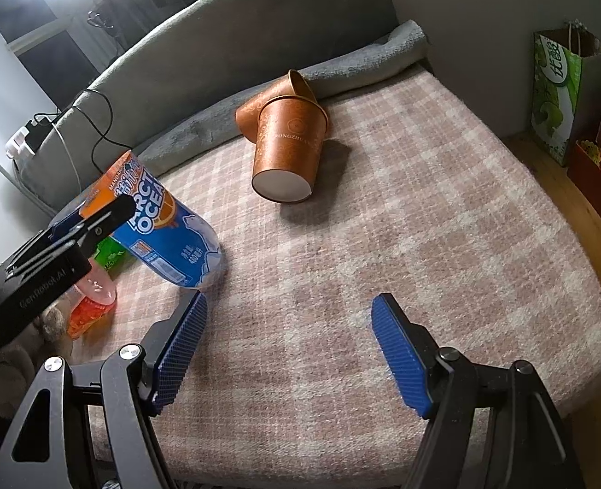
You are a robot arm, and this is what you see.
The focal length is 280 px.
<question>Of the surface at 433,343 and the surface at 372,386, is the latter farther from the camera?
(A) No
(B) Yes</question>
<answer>B</answer>
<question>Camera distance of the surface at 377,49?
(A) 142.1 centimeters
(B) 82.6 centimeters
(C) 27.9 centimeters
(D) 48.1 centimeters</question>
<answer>C</answer>
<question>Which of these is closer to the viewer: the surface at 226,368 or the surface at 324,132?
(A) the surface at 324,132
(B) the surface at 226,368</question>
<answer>B</answer>
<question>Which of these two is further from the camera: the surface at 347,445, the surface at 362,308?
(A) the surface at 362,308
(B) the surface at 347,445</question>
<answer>A</answer>
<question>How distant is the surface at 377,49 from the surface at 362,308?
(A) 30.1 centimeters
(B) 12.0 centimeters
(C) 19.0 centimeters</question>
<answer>A</answer>
